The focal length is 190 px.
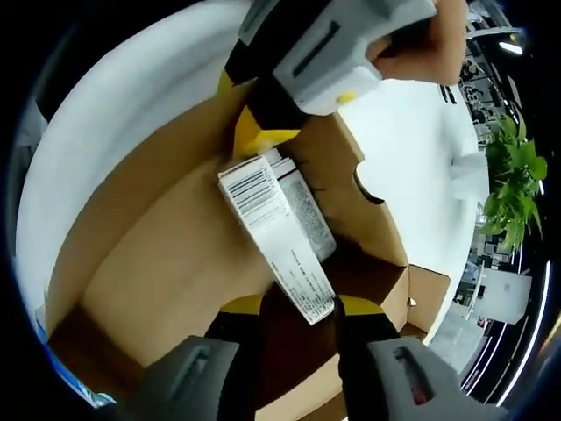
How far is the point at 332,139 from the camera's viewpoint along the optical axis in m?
0.10

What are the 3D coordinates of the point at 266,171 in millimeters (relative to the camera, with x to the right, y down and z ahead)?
(-14, -23, 94)

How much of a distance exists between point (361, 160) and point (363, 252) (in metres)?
0.09

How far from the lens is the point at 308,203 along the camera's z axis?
0.485 ft

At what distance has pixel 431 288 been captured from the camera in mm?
115

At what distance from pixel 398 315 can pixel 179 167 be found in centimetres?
23.0

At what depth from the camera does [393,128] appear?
0.788ft

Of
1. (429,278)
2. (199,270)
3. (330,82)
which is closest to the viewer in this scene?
(330,82)

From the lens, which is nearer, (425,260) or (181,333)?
(181,333)

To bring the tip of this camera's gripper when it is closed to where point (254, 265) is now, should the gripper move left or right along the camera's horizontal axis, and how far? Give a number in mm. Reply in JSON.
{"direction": "left", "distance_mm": 46}

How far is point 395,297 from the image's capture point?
0.403 feet

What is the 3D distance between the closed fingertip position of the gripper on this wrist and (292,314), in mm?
39

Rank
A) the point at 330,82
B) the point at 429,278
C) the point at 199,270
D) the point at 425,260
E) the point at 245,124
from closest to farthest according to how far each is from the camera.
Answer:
the point at 330,82 → the point at 245,124 → the point at 429,278 → the point at 199,270 → the point at 425,260

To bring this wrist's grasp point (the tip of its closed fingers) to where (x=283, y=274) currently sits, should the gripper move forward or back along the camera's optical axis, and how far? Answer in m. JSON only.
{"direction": "back", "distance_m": 0.021}

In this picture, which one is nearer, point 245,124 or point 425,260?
point 245,124

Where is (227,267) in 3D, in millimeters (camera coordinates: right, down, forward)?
(-58, 46, 149)

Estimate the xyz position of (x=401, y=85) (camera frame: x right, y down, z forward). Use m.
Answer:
(0.221, -0.267, 0.260)

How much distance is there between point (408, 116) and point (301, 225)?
12.30 inches

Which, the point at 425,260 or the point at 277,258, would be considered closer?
the point at 277,258

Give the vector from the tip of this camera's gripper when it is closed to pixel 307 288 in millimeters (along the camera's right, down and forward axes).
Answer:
(-2, -8, -14)

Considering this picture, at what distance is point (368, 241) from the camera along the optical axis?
5.28 inches

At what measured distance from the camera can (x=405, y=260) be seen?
118mm

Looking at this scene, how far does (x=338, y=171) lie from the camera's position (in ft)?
0.36

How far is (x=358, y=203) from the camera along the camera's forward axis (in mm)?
116

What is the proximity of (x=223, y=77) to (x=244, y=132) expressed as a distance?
45 mm

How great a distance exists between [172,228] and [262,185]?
0.09 meters

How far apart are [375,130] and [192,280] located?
28.1 cm
